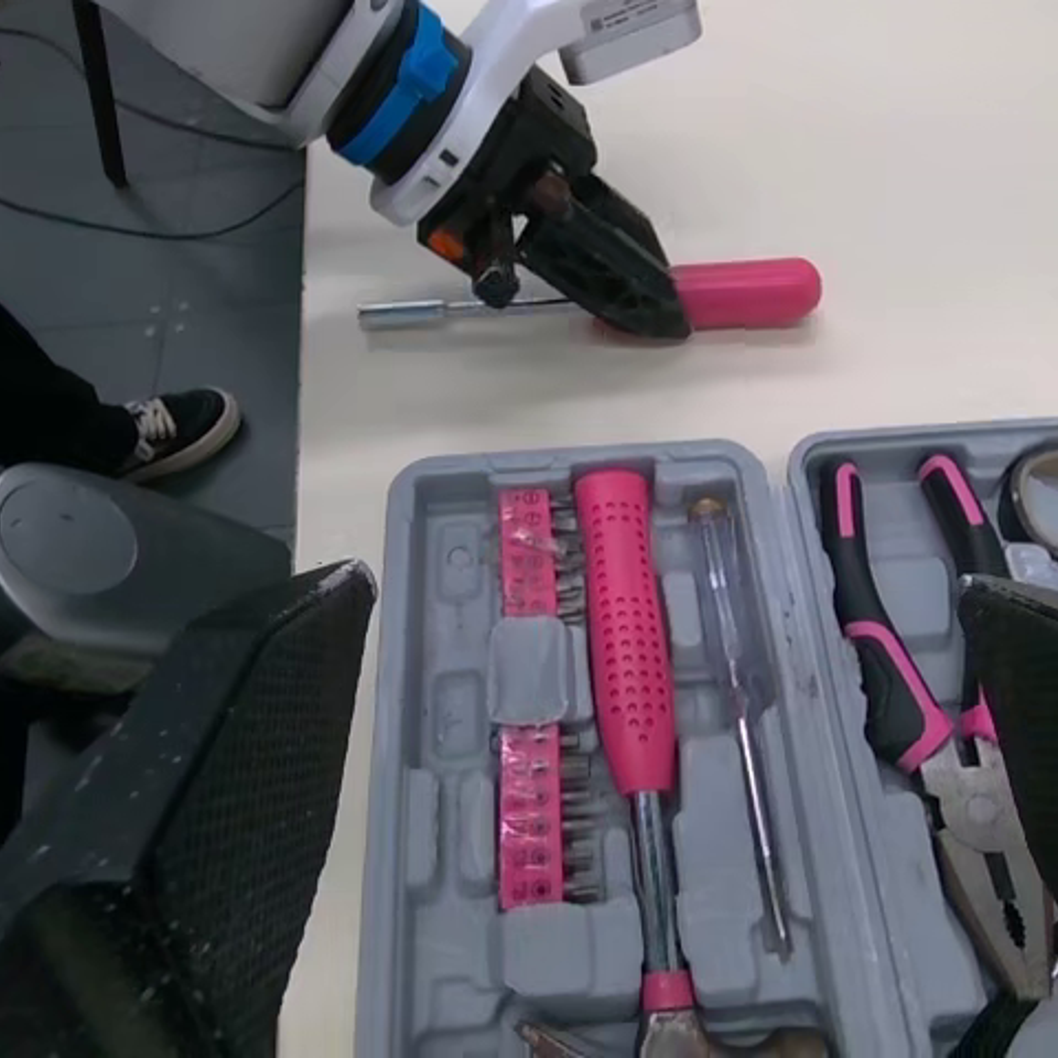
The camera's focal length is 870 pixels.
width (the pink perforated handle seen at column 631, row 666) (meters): 0.02
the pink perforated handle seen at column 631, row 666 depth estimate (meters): 0.24
